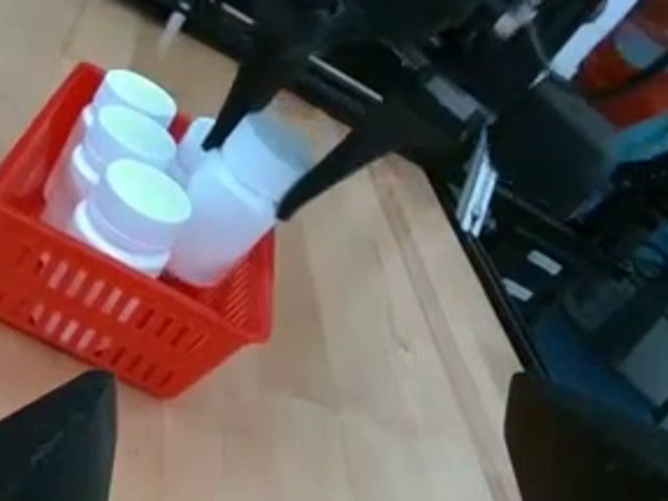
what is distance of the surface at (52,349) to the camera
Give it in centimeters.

28.9 cm.

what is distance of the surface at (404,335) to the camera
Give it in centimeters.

49.6 cm.

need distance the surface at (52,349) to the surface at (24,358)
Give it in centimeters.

1.5 cm.

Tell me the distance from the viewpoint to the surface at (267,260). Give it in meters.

0.326 m.

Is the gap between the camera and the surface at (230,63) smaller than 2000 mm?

Yep.

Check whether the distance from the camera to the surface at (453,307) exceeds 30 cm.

Yep.

